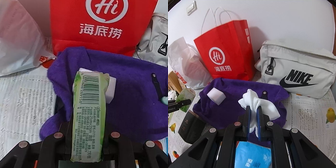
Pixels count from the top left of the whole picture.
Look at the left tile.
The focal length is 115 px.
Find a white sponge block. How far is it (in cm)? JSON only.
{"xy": [111, 90], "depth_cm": 22.0}
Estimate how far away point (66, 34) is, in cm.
24.4
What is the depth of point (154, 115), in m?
0.239
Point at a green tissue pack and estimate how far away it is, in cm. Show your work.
Location: (88, 113)
Endpoints: (73, 115), (105, 118)
Span in pixels = sqrt((105 - 73)^2 + (118 - 115)^2) = 32 px
Real span: about 2.3 cm
Distance from the camera = focal length * real span / span in pixels = 115 * 2.3 / 32 = 8.3 cm
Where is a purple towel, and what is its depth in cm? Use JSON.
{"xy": [125, 85], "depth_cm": 27.5}
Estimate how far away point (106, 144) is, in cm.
7.3
